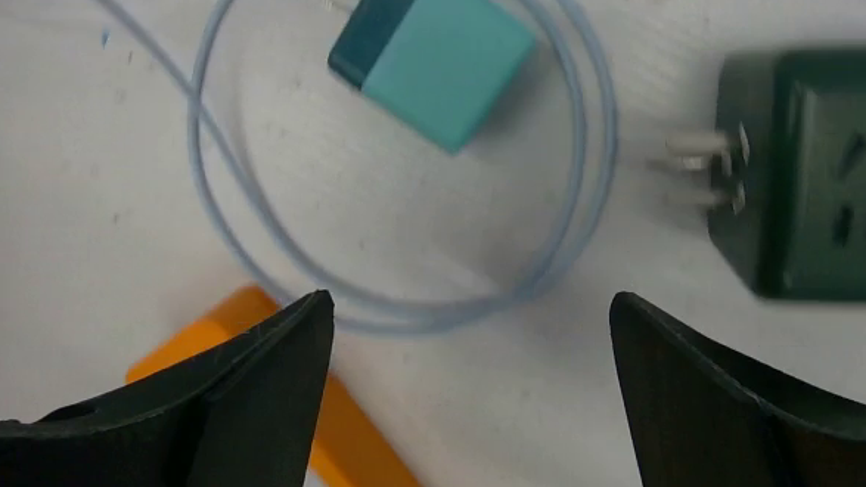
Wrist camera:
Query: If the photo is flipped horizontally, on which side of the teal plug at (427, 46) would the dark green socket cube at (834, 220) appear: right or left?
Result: Left
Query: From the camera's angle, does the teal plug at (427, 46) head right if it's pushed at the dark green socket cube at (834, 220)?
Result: Yes
